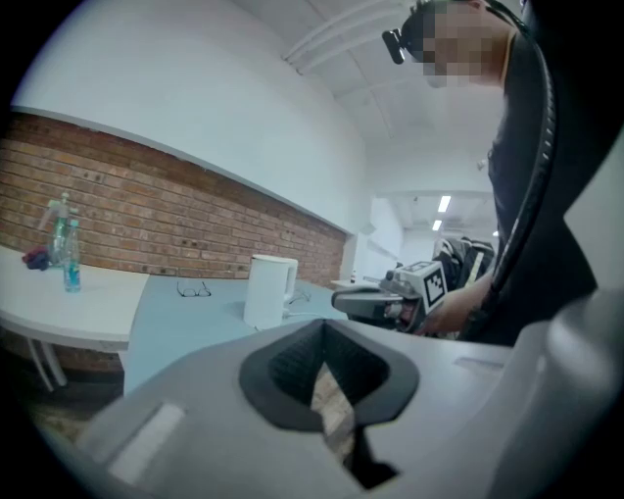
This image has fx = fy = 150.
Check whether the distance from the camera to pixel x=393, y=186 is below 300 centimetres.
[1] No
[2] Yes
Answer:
2
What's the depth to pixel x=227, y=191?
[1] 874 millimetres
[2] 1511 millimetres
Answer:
1
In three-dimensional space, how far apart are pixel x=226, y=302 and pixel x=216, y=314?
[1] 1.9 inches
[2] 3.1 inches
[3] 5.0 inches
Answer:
3
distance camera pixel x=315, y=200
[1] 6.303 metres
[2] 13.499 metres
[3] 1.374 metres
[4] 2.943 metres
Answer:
3
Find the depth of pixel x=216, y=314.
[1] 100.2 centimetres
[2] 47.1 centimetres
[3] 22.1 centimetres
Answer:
2
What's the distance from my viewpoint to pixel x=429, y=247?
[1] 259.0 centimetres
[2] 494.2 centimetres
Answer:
2
